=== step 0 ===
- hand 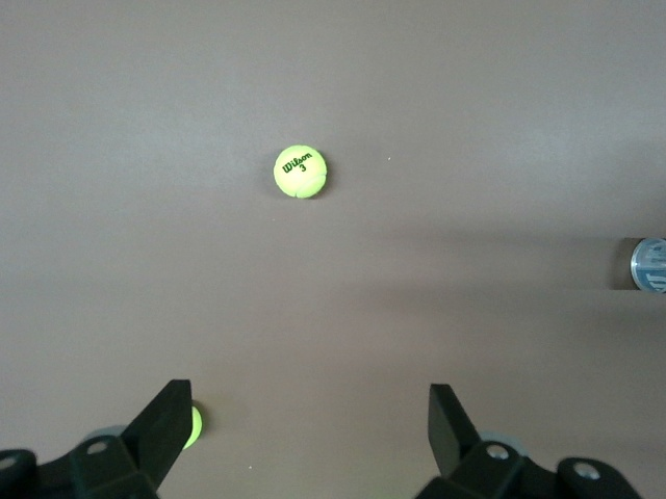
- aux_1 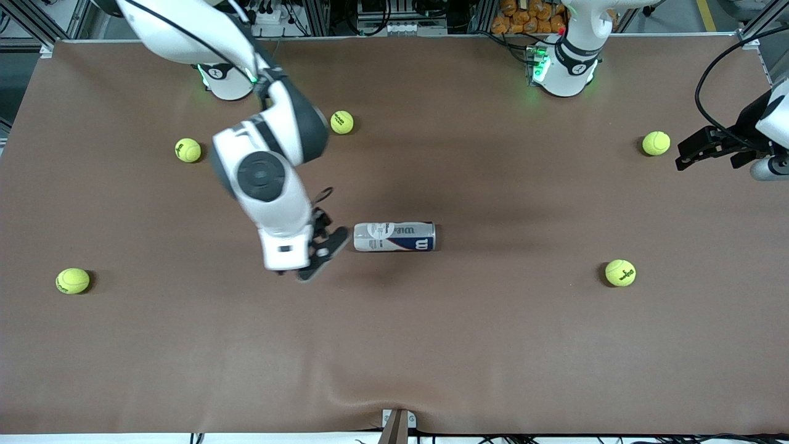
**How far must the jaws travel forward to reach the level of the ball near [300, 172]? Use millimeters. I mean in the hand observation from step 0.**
~356 mm.

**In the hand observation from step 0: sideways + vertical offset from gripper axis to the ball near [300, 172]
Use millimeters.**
36 mm to the left / 135 mm up.

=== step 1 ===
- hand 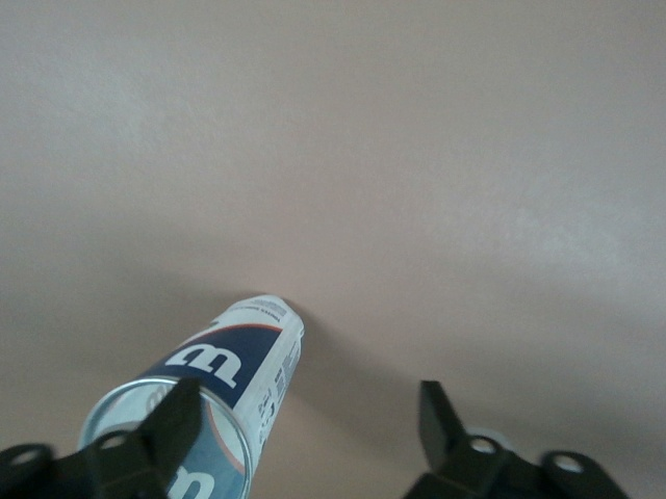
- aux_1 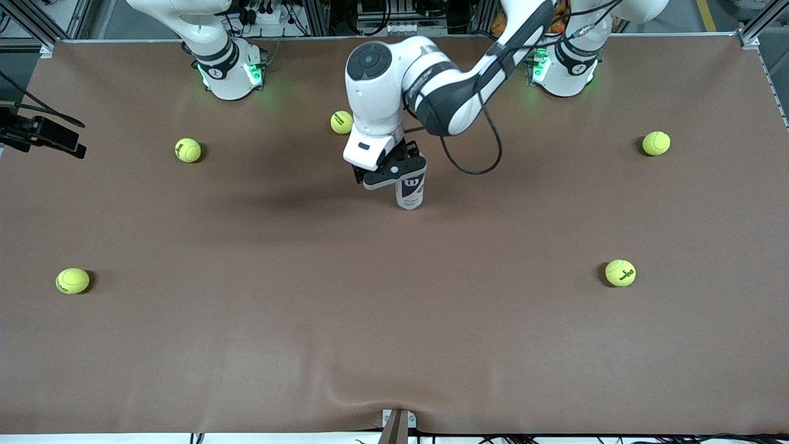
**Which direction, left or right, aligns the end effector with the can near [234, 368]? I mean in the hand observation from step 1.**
Left.

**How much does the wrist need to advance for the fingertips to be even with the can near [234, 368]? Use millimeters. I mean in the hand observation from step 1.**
~37 mm.

